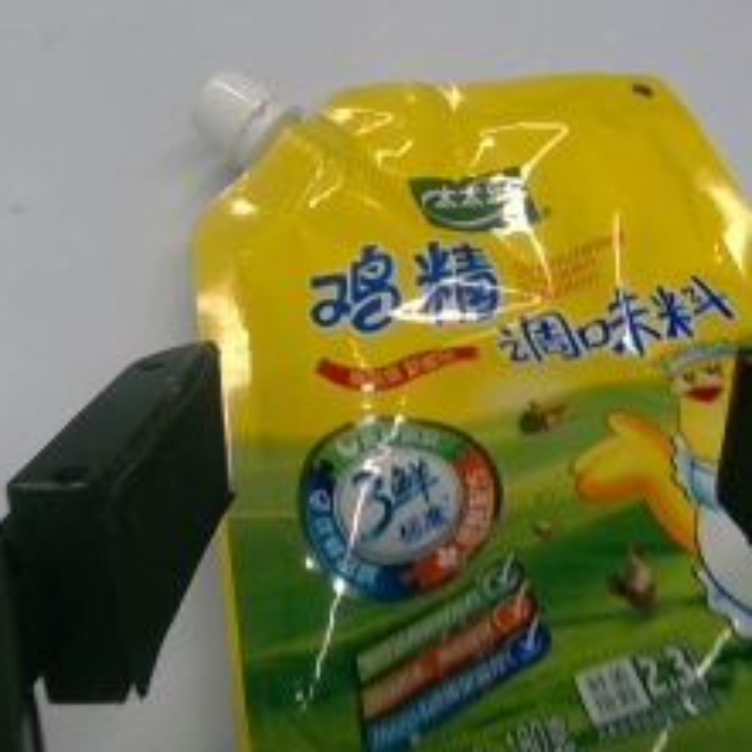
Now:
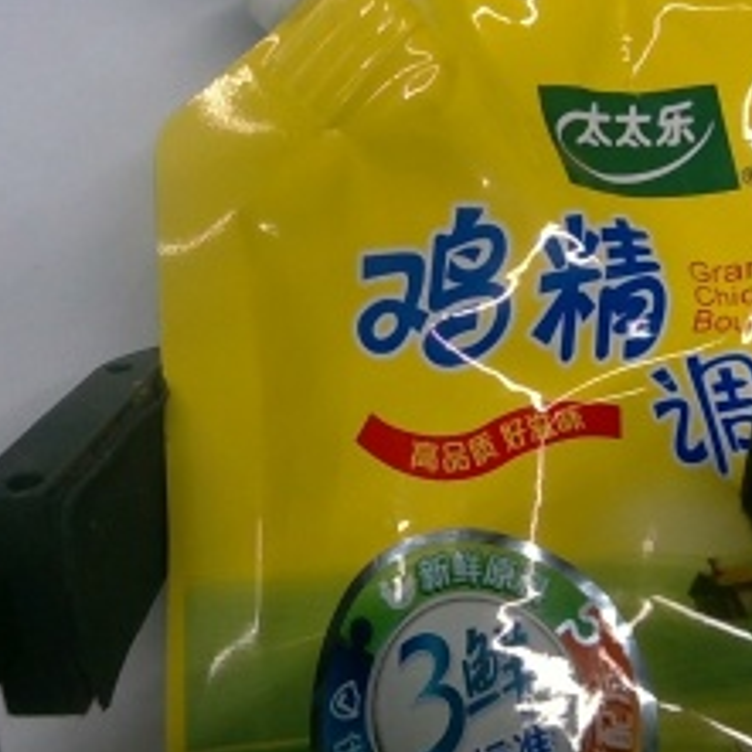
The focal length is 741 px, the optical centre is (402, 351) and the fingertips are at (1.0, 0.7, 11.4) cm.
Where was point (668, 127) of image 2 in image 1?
[493, 193]
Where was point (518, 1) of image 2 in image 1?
[391, 137]
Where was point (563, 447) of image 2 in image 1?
[443, 368]
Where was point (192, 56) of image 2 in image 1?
[203, 192]
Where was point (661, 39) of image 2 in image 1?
[483, 147]
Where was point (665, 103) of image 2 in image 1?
[488, 180]
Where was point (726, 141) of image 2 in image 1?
[529, 196]
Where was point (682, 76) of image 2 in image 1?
[497, 164]
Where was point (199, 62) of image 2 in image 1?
[207, 193]
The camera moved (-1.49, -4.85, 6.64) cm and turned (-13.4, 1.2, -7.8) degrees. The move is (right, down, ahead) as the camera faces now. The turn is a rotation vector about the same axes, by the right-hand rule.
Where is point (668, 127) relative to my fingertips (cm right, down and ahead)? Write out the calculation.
Match in image 1: (493, 193)
Lens distortion: small
Corrected for the turn = (493, 193) rotated by (13.4, -1.2, 7.8) degrees = (519, 14)
Shift in x = 519 - 668 = -149 px
Pixels from centre = 519 - 402 = 117 px
Depth = (focal length * move right - pixels from centre * move ahead) / shift = (741 * (-1.49) - 117 * 6.64) / (-149) = (-1104.09 - 776.88) / (-149) = -1880.97 / (-149) = 12.6 cm
Right of the camera = (x - centre x) * depth / focal length = (668 - 402) * 12.6 / 741 = 4.5 cm
Down from the camera = (y - centre y) * depth / focal length = (127 - 351) * 12.6 / 741 = -3.8 cm
Offset = (right, down, depth) - fingertips = (4.5, -3.8, 12.6) - (1.0, 0.7, 11.4) = (3.5, -4.5, 1.2) cm
Would closing now pinch that exact spot? no
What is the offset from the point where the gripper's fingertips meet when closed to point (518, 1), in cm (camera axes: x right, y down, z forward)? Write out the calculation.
Match in image 1: (391, 137)
Lens distortion: small
Corrected for the turn = (391, 137) rotated by (13.4, -1.2, 7.8) degrees = (418, -68)
Shift in x = 418 - 518 = -100 px
Pixels from centre = 418 - 402 = 16 px
Depth = (focal length * move right - pixels from centre * move ahead) / shift = (741 * (-1.49) - 16 * 6.64) / (-100) = (-1104.09 - 106.24) / (-100) = -1210.33 / (-100) = 12.1 cm
Right of the camera = (x - centre x) * depth / focal length = (518 - 402) * 12.1 / 741 = 1.9 cm
Down from the camera = (y - centre y) * depth / focal length = (1 - 351) * 12.1 / 741 = -5.7 cm
Offset = (right, down, depth) - fingertips = (1.9, -5.7, 12.1) - (1.0, 0.7, 11.4) = (0.9, -6.4, 0.7) cm
Would closing now pinch that exact spot? no
